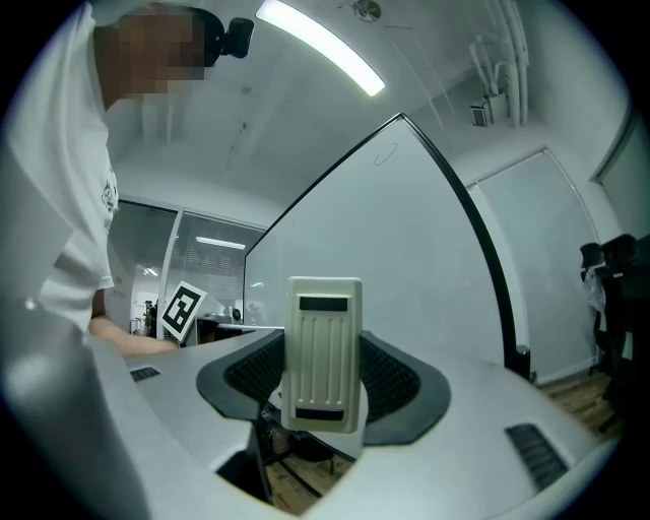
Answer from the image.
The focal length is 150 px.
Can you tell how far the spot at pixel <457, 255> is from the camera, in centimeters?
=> The spot at pixel <457, 255> sits about 20.8cm away.
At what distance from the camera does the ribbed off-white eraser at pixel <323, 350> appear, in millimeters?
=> I'd estimate 95mm.
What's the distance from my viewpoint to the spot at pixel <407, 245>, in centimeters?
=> Approximately 27.7cm.
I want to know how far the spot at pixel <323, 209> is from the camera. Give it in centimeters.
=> 48.4cm.
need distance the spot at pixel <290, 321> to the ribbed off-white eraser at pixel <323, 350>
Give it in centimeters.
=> Somewhere around 3.0cm.
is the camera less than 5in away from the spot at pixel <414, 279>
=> Nope.
